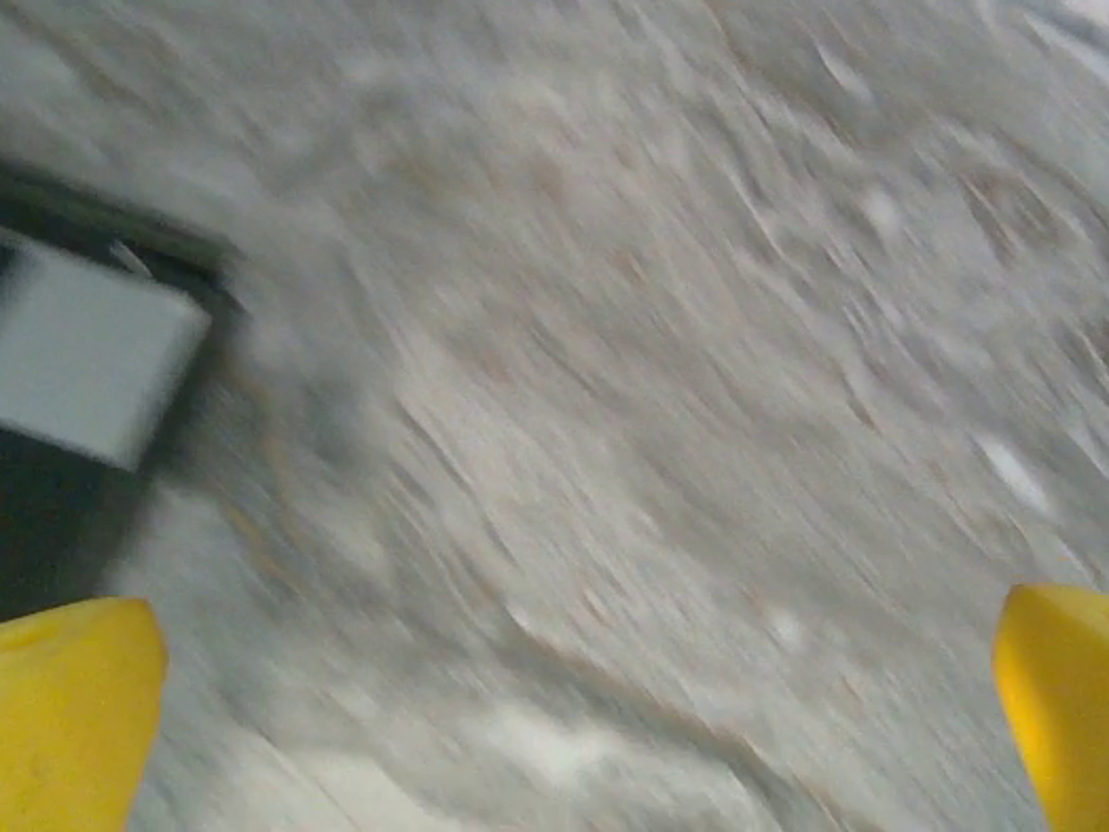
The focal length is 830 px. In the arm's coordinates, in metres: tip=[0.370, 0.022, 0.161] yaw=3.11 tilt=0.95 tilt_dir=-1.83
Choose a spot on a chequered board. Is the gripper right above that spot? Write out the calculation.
Chequered board: pixel (34, 360)
Where the gripper would land: (410, 698)
Offset right in the image ≈ -0.096 m
Offset up in the image ≈ 0.066 m
Image right, in the arm's axes = (cos(yaw), sin(yaw)) = (cos(3.11), sin(3.11)) = (-1.000, 0.032)
Image up, in the arm's axes = (-sin(yaw), cos(yaw)) = (-0.032, -1.000)
Move = offset right × image right + offset up × image up = -0.096 × (-1.000, 0.032) + 0.066 × (-0.032, -1.000) = (0.094, -0.069) m
New position = tip + move = (0.370, 0.022) + (0.094, -0.069) = (0.464, -0.047) m
Distance to move = √(0.094² + (-0.069)²) = 0.117 m
Lined up (within 0.02 m)? 0.117 ≥ 0.02, so no
